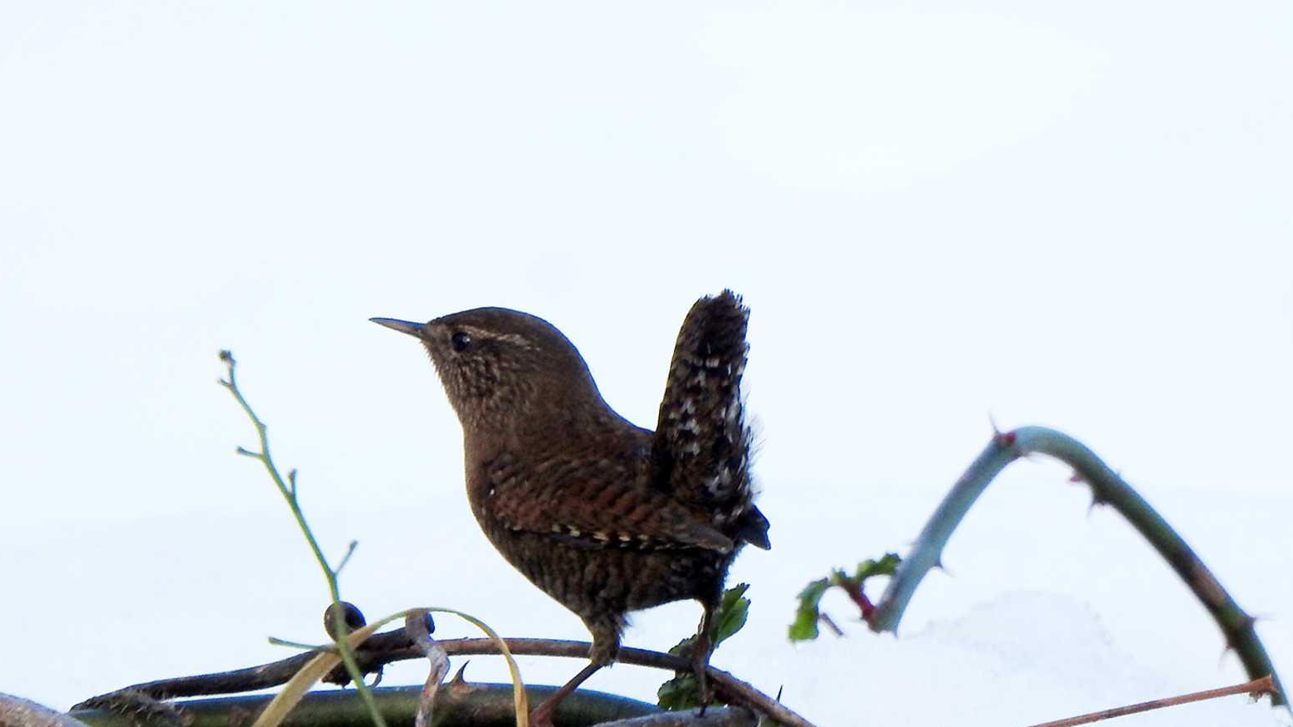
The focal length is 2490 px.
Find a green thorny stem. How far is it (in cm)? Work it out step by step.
Position in the image: (1100, 497)
Edges: (944, 500), (1256, 620)
Size in pixels = sqrt((1256 - 944)^2 + (620 - 500)^2) = 334 px
True size: about 5.6 cm
Depth = focal length * true size / size in pixels = 2490 * 5.6 / 334 = 41.7 cm
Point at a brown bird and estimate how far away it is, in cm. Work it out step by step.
Position in the image: (603, 468)
Edges: (464, 312), (719, 601)
Size in pixels = sqrt((719 - 464)^2 + (601 - 312)^2) = 385 px
True size: about 6.2 cm
Depth = focal length * true size / size in pixels = 2490 * 6.2 / 385 = 40.1 cm
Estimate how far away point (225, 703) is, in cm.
31.6
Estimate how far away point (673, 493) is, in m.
0.397
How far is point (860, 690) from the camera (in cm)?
38.5
